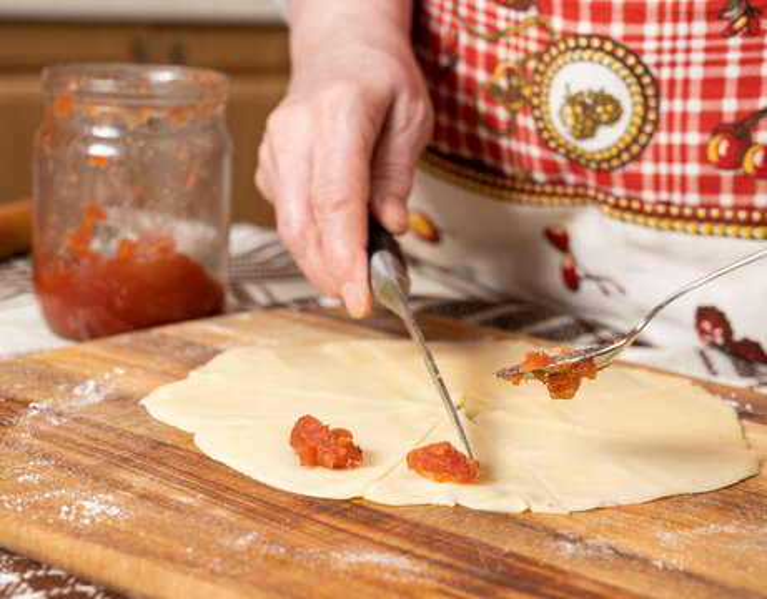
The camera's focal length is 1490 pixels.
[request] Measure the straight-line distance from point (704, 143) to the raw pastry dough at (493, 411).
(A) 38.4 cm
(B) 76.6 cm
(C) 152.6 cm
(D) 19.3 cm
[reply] D
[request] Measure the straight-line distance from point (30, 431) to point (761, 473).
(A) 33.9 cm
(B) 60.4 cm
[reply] A
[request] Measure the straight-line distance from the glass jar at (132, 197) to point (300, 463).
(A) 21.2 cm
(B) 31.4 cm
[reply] A
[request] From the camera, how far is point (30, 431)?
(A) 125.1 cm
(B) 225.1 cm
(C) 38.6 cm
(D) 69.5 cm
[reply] D
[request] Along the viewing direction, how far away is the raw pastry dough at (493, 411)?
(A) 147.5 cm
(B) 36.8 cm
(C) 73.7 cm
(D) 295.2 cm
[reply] C
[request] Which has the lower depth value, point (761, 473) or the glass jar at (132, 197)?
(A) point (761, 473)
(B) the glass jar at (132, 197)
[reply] A
